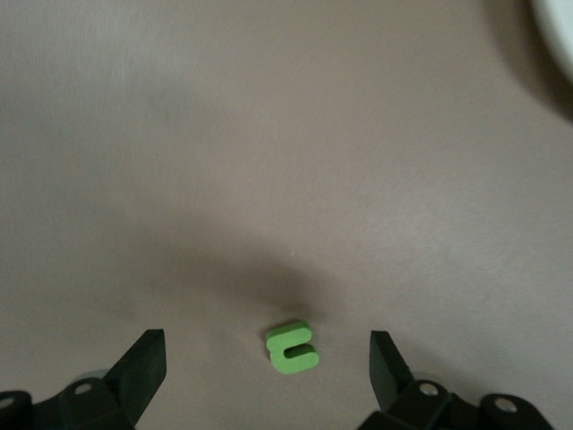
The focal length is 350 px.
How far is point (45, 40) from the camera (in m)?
0.160
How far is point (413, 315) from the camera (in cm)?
18.8
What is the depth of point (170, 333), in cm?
18.1
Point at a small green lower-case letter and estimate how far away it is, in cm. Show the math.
Position in the image: (293, 356)
Edges: (284, 325), (298, 371)
Size in the image = sqrt((298 - 284)^2 + (371 - 325)^2) = 48 px
Actual size ≈ 2.5 cm
Distance = focal length * actual size / size in the image = 350 * 2.5 / 48 = 18.2 cm
